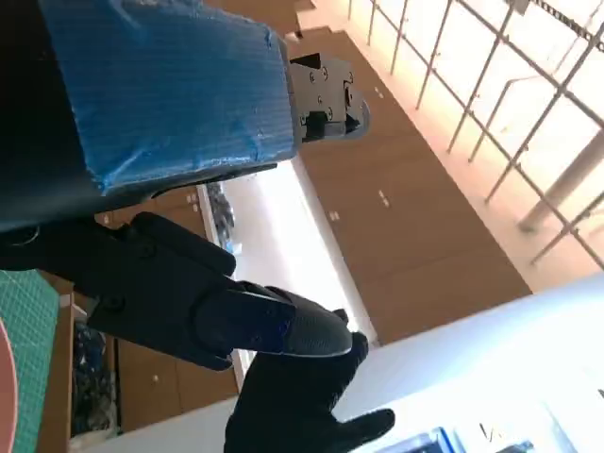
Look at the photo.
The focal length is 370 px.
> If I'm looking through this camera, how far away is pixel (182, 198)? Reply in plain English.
From where the picture was taken, pixel (182, 198) is about 251.2 cm away.
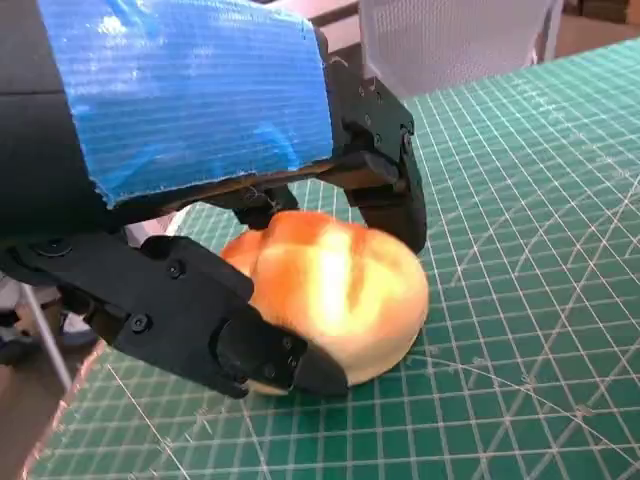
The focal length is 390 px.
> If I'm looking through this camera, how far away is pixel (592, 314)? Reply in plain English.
From where the picture was taken, pixel (592, 314) is about 13.3 cm away.
